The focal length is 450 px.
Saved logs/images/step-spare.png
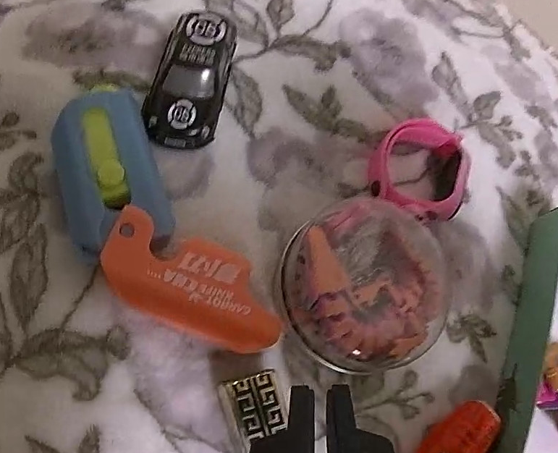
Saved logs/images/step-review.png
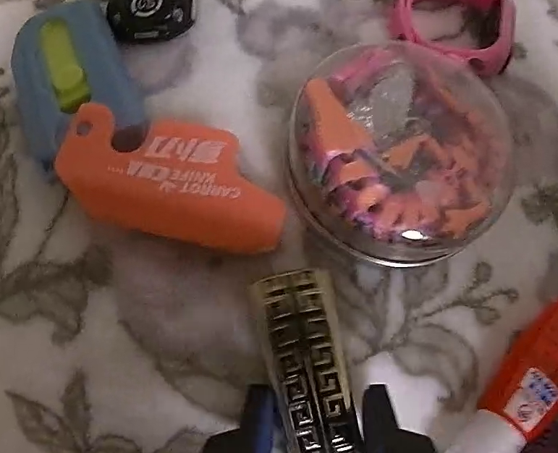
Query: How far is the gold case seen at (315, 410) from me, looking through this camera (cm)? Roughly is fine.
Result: The depth of the gold case seen at (315, 410) is 11 cm.
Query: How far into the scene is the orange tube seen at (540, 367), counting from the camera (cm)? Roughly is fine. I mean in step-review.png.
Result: The depth of the orange tube seen at (540, 367) is 12 cm.
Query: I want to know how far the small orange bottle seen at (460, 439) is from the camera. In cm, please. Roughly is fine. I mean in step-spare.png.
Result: The camera depth at the small orange bottle seen at (460, 439) is 17 cm.
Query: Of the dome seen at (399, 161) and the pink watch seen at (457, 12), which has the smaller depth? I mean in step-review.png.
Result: Looking at the dome seen at (399, 161) and the pink watch seen at (457, 12), what sits nearer the lens is the dome.
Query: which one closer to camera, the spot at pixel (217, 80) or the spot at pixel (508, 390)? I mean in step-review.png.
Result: Of the spot at pixel (217, 80) and the spot at pixel (508, 390), the one in front from the camera's view is the spot at pixel (508, 390).
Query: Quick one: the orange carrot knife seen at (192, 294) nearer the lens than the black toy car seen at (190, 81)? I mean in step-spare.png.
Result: yes
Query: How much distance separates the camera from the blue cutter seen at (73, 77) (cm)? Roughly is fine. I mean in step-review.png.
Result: The camera sees the blue cutter seen at (73, 77) at a depth of 13 cm.
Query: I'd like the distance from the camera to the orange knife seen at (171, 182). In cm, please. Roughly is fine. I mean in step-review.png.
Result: The orange knife seen at (171, 182) lies at roughly 12 cm from the camera.
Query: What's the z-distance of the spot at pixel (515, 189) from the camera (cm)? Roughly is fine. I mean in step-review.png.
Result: Relative to the camera, the spot at pixel (515, 189) sits at a depth of 15 cm.
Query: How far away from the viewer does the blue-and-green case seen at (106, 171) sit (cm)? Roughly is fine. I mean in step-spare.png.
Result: The range from the camera to the blue-and-green case seen at (106, 171) is 16 cm.
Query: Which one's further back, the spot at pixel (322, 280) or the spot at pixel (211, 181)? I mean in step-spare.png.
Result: Between the spot at pixel (322, 280) and the spot at pixel (211, 181), the more distant from the lens is the spot at pixel (211, 181).
